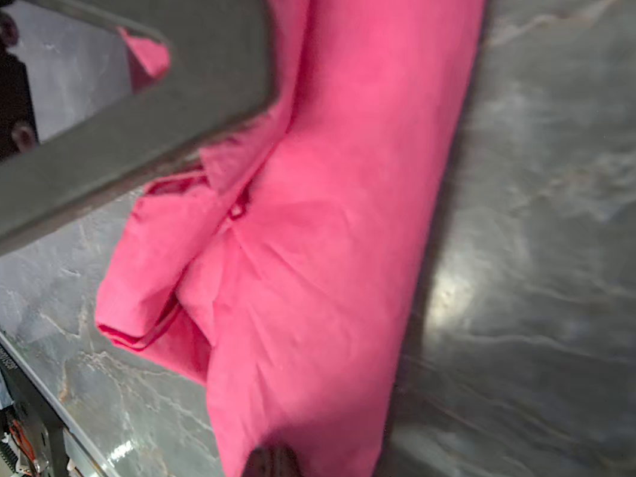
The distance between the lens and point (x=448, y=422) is 8.5 centimeters.
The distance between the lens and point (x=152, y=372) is 15.7 centimeters.
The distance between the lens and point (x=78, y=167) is 5.7 centimeters.
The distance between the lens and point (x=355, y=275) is 7.6 centimeters.
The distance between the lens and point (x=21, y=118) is 8.3 centimeters.
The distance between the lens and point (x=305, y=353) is 8.2 centimeters.
